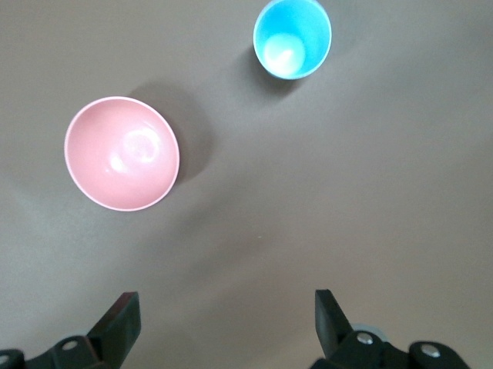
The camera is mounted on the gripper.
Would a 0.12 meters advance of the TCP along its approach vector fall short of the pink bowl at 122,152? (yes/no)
yes
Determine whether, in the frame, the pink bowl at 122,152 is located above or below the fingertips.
above
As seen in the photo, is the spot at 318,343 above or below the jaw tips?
below
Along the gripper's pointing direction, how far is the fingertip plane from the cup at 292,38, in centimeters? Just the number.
21.7
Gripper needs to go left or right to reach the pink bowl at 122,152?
left
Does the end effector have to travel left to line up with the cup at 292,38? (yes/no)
no
